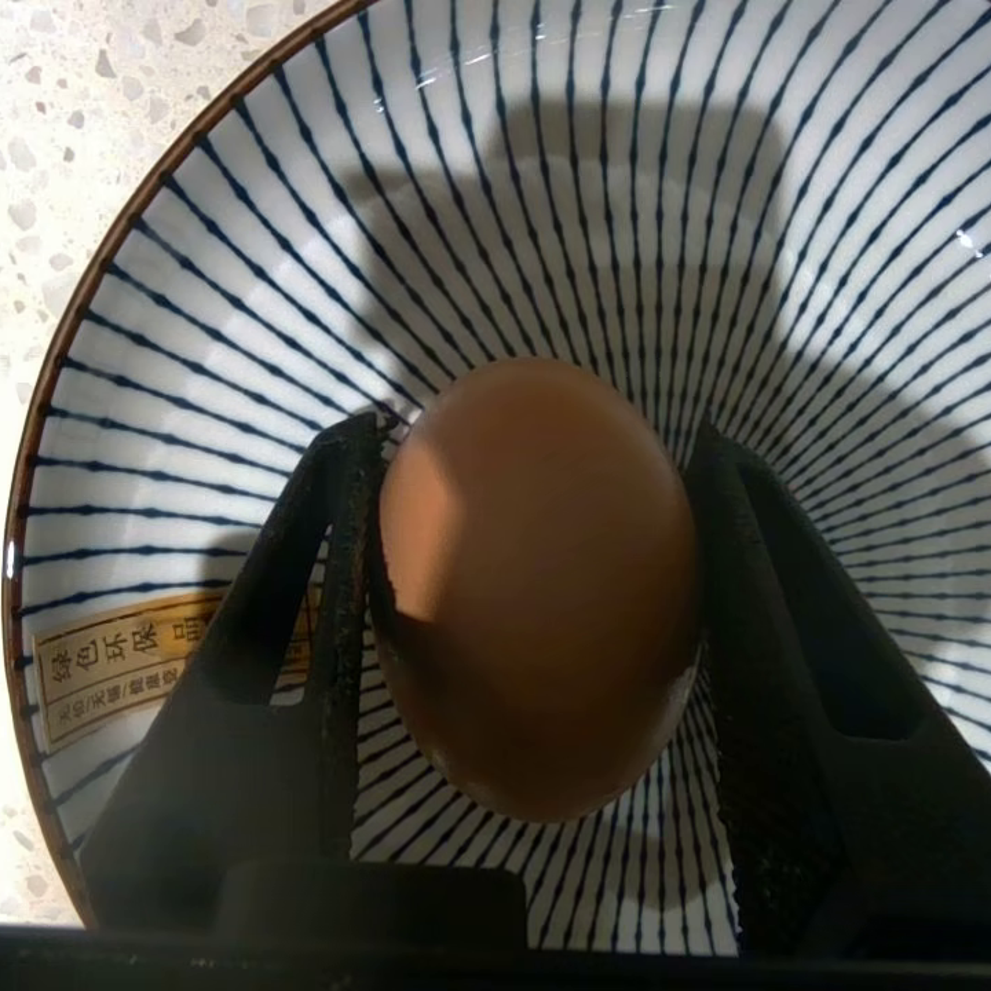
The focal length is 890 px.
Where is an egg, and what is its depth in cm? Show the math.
Location: (537, 585)
Edges: (384, 591), (698, 591)
Apparent size = 698 - 384 = 314 px
True size ≈ 3.9 cm
Distance = focal length × true size / apparent size = 890 × 3.9 / 314 = 11.1 cm
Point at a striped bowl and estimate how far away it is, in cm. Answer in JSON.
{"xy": [944, 277], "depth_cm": 14.5}
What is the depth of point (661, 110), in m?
0.138
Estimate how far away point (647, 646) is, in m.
0.104
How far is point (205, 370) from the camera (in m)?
0.129
